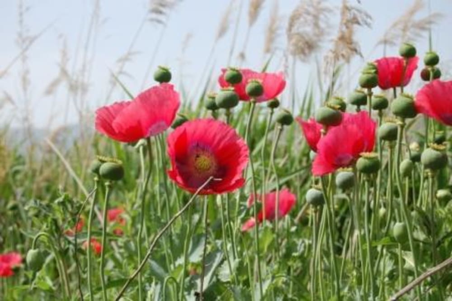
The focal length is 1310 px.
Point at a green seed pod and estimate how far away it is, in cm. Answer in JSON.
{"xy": [434, 157], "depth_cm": 153.0}
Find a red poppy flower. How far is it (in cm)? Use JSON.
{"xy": [139, 115], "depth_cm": 153.2}
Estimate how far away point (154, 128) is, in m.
1.536
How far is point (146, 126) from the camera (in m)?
1.533
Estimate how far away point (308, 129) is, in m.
1.643
